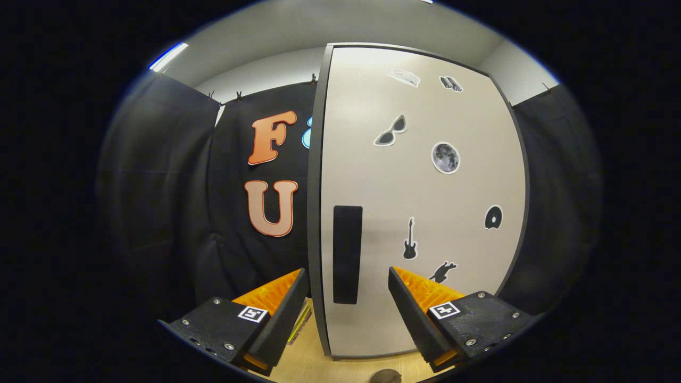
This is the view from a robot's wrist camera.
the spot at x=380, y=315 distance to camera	19.7 centimetres
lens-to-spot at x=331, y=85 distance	19.3 centimetres
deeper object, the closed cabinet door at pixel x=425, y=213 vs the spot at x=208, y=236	The spot at x=208, y=236
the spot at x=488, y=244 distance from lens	18.0 centimetres
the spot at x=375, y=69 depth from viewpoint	18.8 centimetres
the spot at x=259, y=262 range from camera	75.8 centimetres
